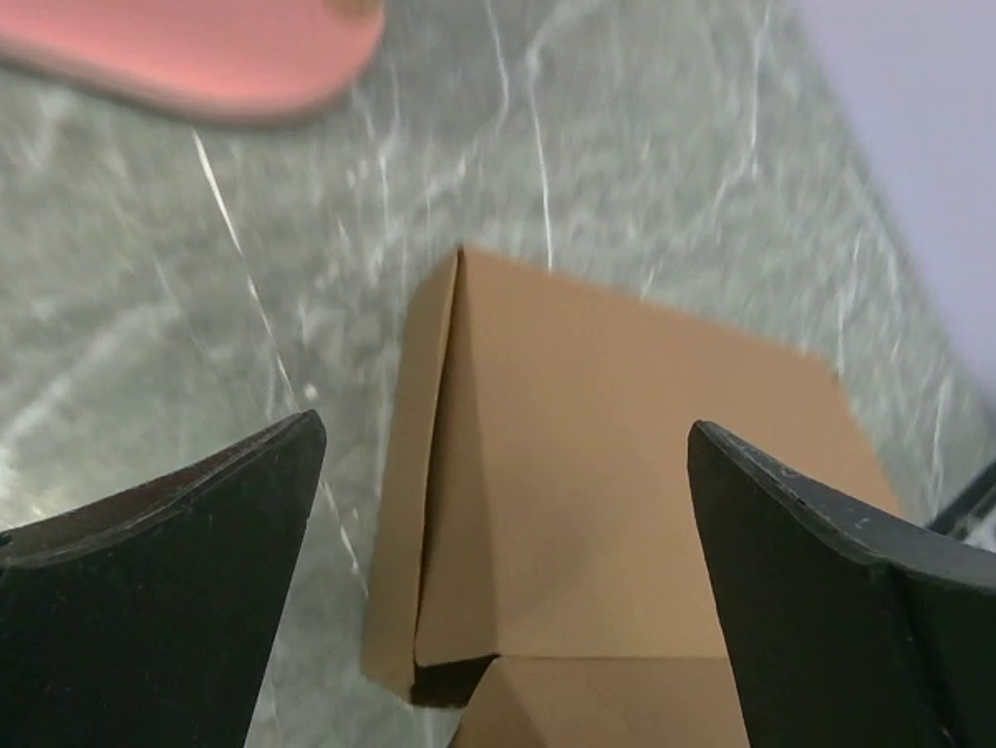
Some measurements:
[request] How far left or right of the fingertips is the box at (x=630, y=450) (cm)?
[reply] The off-center distance of the box at (x=630, y=450) from the gripper centerline is 5.0 cm right.
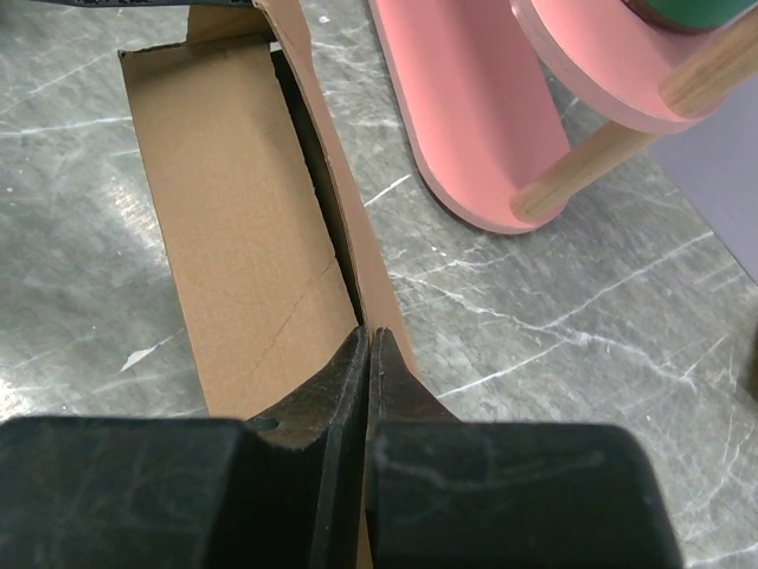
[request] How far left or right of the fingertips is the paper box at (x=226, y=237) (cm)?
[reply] The off-center distance of the paper box at (x=226, y=237) from the gripper centerline is 5.7 cm left.
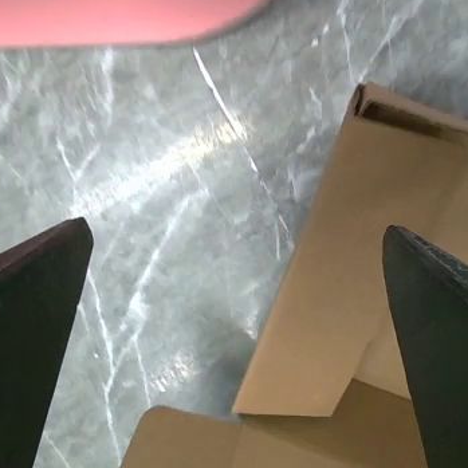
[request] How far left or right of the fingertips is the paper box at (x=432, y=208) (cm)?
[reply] The off-center distance of the paper box at (x=432, y=208) from the gripper centerline is 8.3 cm right.
